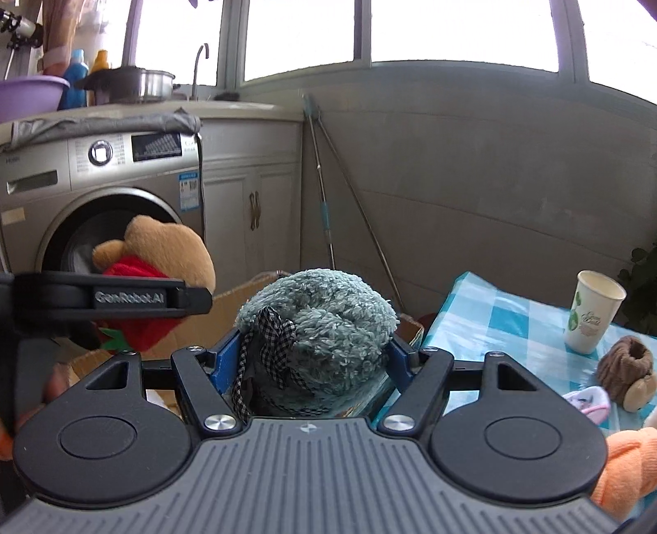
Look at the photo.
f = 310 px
Operator: The spot at (492, 298) or the spot at (327, 189): which one is nearer the camera?
Robot: The spot at (492, 298).
Operator: Which is farther from the spot the photo was taken from, the spot at (434, 244) or the spot at (302, 119)?
Robot: The spot at (302, 119).
Operator: Estimate depth: the spot at (465, 170).
Robot: 33.3 inches.
Operator: Give the depth of the spot at (277, 194) relative to the camera.
Robot: 46.2 inches.
Operator: Tell me the distance from the viewpoint to the spot at (100, 259).
Robot: 6.7 inches.
Operator: Based on this photo, what's the distance between the spot at (434, 244) and the spot at (465, 170)?
Robot: 10.7 inches.
